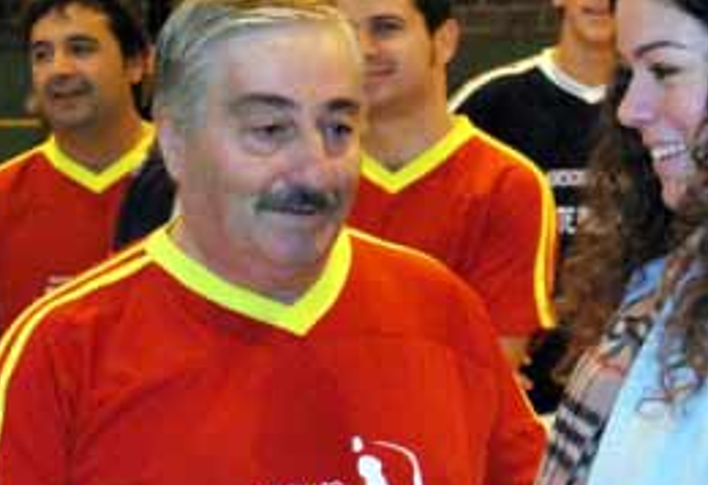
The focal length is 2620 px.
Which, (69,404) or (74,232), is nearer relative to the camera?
(69,404)

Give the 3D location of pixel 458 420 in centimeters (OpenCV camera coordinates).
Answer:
(12, 20, 290)

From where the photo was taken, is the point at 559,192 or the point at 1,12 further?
the point at 1,12

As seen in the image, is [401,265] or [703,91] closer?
[703,91]

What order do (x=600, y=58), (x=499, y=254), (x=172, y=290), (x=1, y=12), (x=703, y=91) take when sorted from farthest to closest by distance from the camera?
(x=1, y=12) > (x=600, y=58) > (x=499, y=254) > (x=172, y=290) > (x=703, y=91)

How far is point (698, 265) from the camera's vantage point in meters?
2.30

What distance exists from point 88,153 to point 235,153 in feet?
7.85

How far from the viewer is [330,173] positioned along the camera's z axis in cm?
270

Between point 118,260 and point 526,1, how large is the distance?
50.6ft

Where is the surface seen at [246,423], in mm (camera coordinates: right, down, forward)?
(-111, 187, 2711)

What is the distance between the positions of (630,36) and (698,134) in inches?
4.4

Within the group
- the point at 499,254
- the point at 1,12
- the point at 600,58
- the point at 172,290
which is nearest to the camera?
the point at 172,290

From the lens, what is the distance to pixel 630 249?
258cm

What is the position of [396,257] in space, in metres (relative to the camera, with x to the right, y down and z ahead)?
(0.05, 0.02, 2.97)

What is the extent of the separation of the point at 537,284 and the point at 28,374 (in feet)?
7.37

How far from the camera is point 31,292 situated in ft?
16.2

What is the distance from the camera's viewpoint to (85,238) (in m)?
4.95

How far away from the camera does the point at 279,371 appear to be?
2.75 metres

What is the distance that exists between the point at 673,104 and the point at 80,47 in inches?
112

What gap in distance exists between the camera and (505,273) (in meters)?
4.81

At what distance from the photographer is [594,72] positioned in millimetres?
5713

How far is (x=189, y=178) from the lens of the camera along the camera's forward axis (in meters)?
2.76

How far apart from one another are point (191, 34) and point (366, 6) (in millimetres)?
2262
